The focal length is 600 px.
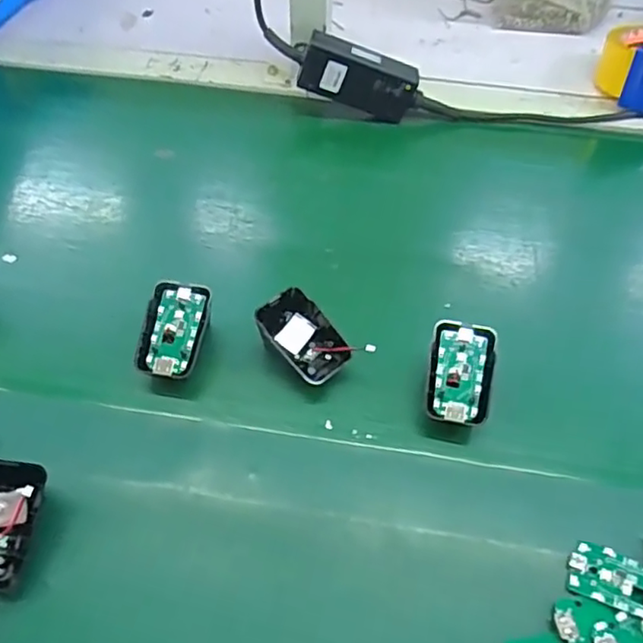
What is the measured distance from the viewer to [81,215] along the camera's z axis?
54.2 centimetres

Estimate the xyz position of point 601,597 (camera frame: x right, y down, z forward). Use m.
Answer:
(0.158, 0.156, 0.341)

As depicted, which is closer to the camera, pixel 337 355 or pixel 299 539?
pixel 299 539

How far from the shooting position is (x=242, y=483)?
38.5 centimetres

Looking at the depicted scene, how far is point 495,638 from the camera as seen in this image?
0.331 m

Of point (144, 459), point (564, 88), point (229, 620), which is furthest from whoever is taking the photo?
point (564, 88)

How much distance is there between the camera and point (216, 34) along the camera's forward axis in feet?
2.506

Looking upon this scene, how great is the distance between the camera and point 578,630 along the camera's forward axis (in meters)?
0.329

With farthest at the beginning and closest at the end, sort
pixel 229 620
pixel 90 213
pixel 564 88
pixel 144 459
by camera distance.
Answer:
1. pixel 564 88
2. pixel 90 213
3. pixel 144 459
4. pixel 229 620

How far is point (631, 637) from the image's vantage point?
325mm

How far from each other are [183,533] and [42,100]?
2.121 feet

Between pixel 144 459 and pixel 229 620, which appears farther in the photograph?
pixel 144 459

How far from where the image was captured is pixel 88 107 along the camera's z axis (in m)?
0.755

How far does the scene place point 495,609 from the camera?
0.338m

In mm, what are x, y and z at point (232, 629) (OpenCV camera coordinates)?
(-49, 169, 332)

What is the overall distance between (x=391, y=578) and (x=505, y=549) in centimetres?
7.3

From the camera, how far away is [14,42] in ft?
2.360

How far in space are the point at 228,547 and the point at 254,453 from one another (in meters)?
0.063

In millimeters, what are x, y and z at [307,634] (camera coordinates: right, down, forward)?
(-8, 171, 330)

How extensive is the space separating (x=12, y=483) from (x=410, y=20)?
695 mm

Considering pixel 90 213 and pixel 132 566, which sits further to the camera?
pixel 90 213

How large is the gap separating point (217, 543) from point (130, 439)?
98 mm

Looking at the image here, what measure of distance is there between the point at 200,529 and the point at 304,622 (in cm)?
8.2
